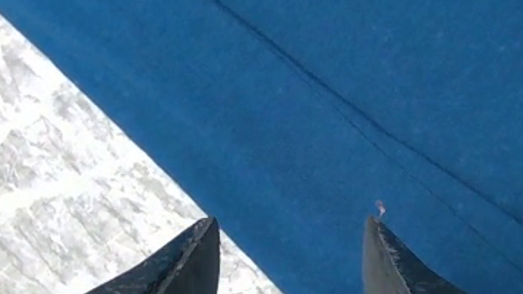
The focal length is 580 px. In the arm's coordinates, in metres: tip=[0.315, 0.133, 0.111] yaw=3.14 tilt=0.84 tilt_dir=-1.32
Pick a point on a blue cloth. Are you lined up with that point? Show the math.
Blue cloth: at (321, 40)
Going straight down, the gripper lands at: (360, 190)
Gap right in the image ≈ -0.017 m
Gap up in the image ≈ 0.063 m
Image right, in the arm's axes = (cos(yaw), sin(yaw)) = (cos(3.14), sin(3.14)) = (-1.000, 0.002)
Image up, in the arm's axes = (-sin(yaw), cos(yaw)) = (-0.002, -1.000)
Move = gap right · image right + gap up · image up = -0.017 · (-1.000, 0.002) + 0.063 · (-0.002, -1.000) = (0.017, -0.063) m
Goal = tip + move = (0.315, 0.133) + (0.017, -0.063) = (0.332, 0.070) m
Length of the move = √(0.017² + (-0.063)²) = 0.065 m
Lined up (within 0.02 m)? 0.065 ≥ 0.02, so no
